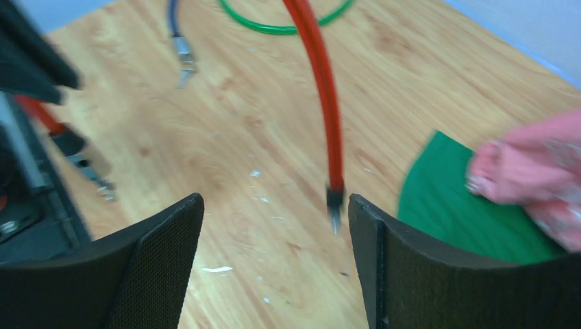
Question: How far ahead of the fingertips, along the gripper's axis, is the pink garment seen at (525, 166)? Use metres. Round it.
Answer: About 0.11 m.

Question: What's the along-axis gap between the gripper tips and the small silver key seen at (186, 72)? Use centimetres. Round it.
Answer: About 36 cm.

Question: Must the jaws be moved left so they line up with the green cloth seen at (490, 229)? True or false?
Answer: False.

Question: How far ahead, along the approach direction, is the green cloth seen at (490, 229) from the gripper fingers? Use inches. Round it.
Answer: About 4 in.

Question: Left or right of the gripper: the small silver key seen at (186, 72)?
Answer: Left.

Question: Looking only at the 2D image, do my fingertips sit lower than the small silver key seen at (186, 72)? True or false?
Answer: True.

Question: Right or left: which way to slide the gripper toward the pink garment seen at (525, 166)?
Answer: Right.

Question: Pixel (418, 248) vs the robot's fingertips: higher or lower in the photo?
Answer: Lower.

